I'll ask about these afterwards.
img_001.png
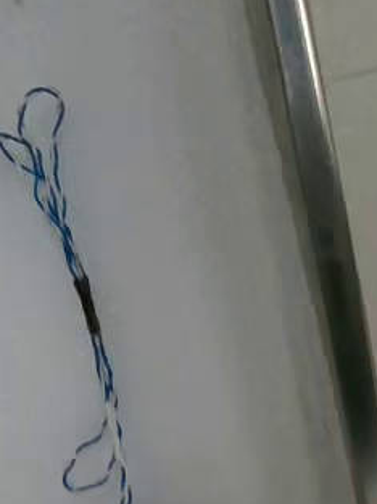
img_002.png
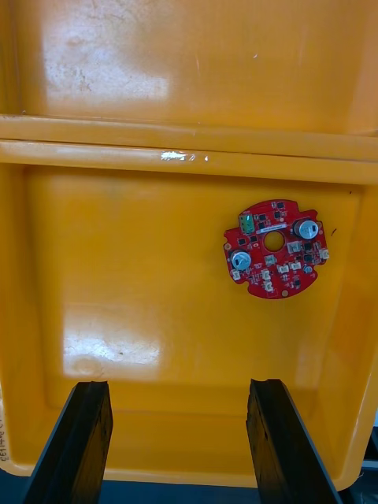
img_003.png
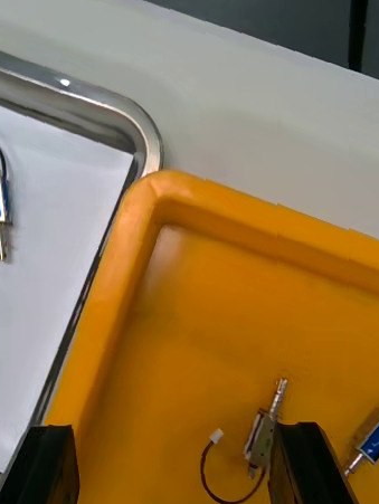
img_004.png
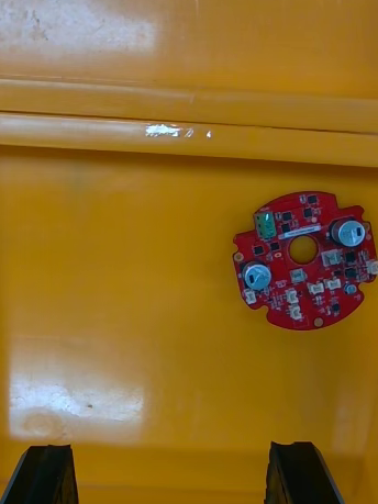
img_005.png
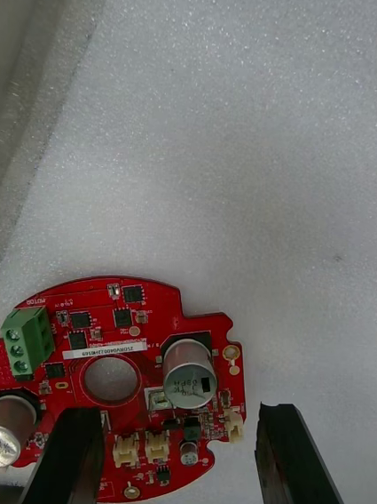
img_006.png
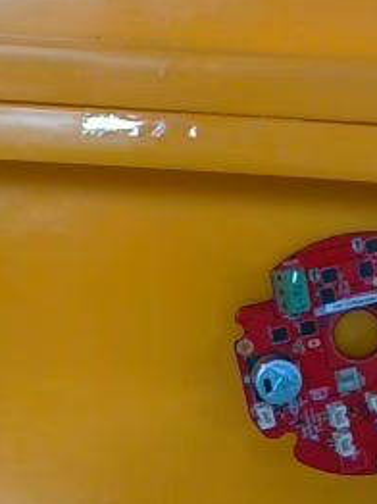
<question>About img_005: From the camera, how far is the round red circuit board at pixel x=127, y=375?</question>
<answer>0.121 m</answer>
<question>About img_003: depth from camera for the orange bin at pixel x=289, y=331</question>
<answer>0.291 m</answer>
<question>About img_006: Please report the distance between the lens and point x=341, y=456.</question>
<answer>0.284 m</answer>
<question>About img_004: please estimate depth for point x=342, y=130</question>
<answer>0.207 m</answer>
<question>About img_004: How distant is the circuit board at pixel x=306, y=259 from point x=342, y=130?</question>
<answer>0.101 m</answer>
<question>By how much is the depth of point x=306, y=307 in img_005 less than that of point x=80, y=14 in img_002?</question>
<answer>0.116 m</answer>
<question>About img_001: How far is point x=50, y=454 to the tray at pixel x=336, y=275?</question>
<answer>0.120 m</answer>
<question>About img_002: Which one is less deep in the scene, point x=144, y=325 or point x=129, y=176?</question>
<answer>point x=129, y=176</answer>
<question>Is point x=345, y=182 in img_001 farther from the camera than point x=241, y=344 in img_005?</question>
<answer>yes</answer>
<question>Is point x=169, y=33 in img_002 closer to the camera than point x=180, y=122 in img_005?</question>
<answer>no</answer>
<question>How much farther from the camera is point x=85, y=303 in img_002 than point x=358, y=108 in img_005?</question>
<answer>0.212 m</answer>
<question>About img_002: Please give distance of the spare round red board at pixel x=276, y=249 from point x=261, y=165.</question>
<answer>0.102 m</answer>
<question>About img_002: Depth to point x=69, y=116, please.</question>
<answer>0.260 m</answer>
